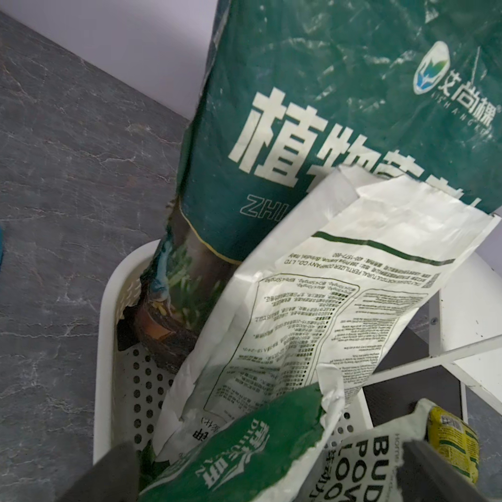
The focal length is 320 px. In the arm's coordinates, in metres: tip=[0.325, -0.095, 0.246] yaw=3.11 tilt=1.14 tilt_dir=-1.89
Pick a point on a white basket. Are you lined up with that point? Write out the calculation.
White basket: pixel (128, 404)
Going straight down, the gripper lands at: (115, 488)
Error right in the picture ≈ -0.005 m (as if seen from straight overhead; perspective puts the point's pixel right of the landing spot)
Error up in the picture ≈ 0.059 m
Picture right, in the arm's axes = (cos(yaw), sin(yaw)) = (cos(3.11), sin(3.11)) = (-1.000, 0.032)
Picture up, in the arm's axes = (-sin(yaw), cos(yaw)) = (-0.032, -1.000)
Move = error right · picture right + error up · picture up = -0.005 · (-1.000, 0.032) + 0.059 · (-0.032, -1.000) = (0.003, -0.059) m
Target = tip + move = (0.325, -0.095) + (0.003, -0.059) = (0.328, -0.154) m
Distance to move = √(0.003² + (-0.059)²) = 0.059 m
Lined up (within 0.02 m)? 0.059 ≥ 0.02, so no
